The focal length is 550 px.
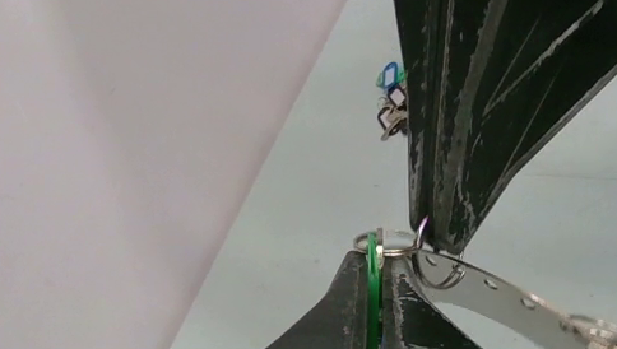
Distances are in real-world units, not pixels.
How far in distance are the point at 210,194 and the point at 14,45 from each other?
285 mm

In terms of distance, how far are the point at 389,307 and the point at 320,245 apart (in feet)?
1.834

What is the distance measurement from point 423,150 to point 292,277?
0.540m

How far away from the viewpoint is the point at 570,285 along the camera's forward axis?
16.81 inches

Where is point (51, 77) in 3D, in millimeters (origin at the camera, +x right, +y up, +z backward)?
(-279, 106, -651)

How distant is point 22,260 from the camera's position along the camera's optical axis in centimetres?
65.3

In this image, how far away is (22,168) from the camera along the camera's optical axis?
25.34 inches

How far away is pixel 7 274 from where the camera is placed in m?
0.646

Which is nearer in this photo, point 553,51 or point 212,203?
point 553,51

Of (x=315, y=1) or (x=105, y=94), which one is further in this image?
(x=315, y=1)

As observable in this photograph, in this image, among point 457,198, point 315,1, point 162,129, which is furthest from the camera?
point 315,1

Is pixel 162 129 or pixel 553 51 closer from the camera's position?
pixel 553 51

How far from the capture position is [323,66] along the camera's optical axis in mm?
836

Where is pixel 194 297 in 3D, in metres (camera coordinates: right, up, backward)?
(-0.154, -0.171, -0.781)

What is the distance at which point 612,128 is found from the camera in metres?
0.466

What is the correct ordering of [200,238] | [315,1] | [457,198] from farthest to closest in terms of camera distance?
[315,1] → [200,238] → [457,198]

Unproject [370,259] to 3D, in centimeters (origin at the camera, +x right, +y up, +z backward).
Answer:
(1.5, -2.1, -13.2)

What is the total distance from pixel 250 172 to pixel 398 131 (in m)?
0.254

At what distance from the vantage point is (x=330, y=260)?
24.87 inches

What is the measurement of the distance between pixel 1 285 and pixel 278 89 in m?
0.425

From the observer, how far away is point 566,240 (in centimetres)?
44.8

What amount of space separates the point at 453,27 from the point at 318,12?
0.758 m

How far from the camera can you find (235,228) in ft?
2.597
